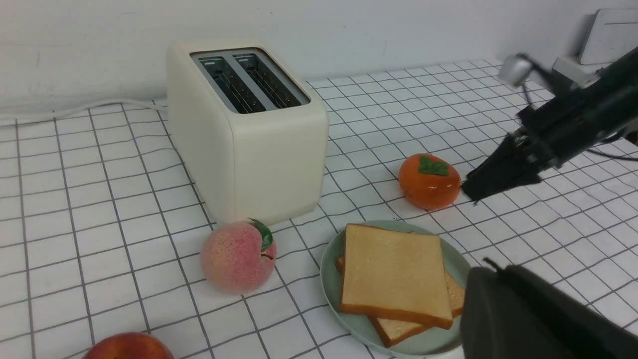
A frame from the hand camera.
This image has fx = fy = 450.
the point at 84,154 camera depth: 61.9 cm
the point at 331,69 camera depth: 89.6 cm
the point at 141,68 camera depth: 71.9 cm
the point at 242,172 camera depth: 45.5 cm
